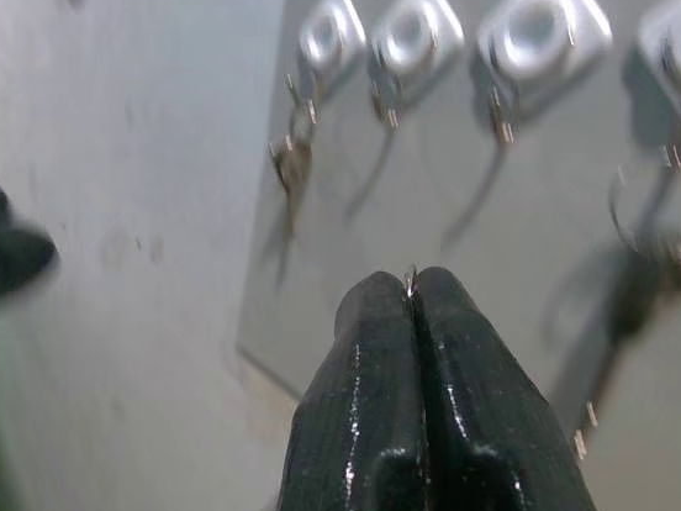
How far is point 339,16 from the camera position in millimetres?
248

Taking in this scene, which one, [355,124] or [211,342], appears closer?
[355,124]

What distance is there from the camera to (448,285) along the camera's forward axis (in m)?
0.087

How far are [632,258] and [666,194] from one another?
22 millimetres

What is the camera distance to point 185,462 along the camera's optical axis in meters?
0.412

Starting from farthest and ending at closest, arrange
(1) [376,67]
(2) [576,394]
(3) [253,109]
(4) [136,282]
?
(4) [136,282] → (3) [253,109] → (1) [376,67] → (2) [576,394]

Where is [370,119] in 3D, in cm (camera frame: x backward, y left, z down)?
(-24.3, -1.5, -6.6)

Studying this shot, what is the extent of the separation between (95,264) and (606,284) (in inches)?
20.91

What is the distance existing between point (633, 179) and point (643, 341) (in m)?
0.052

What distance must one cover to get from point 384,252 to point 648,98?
123 mm

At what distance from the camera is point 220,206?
0.357 metres

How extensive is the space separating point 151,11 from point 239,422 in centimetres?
33.9

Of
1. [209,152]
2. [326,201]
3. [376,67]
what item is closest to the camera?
[376,67]

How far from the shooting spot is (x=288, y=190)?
0.294m

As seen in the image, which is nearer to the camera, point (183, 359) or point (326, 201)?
point (326, 201)

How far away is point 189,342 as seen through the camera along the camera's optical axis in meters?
0.400

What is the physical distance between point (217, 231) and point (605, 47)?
0.269 m

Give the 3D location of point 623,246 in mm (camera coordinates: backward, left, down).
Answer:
(-158, -92, -3)

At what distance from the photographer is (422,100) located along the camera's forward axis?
219 mm

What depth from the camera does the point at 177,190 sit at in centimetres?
40.7

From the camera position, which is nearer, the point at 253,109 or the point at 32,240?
the point at 32,240

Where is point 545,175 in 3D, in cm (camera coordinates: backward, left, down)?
(-17.8, -7.4, -2.9)

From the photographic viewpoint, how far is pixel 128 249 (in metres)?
0.486
